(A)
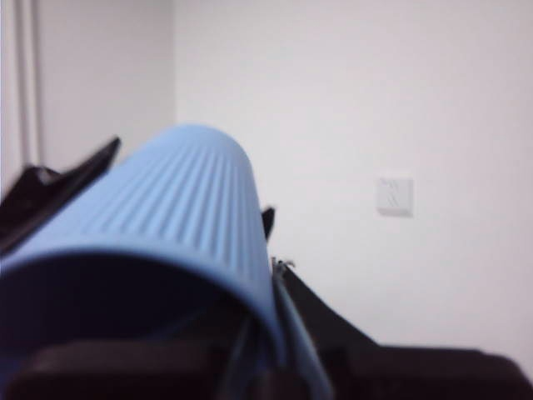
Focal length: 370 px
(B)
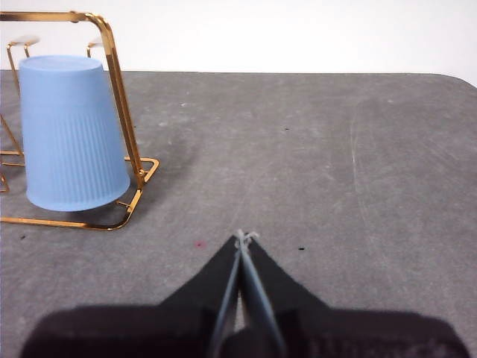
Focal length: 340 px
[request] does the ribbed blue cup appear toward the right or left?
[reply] left
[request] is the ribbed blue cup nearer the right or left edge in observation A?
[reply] left
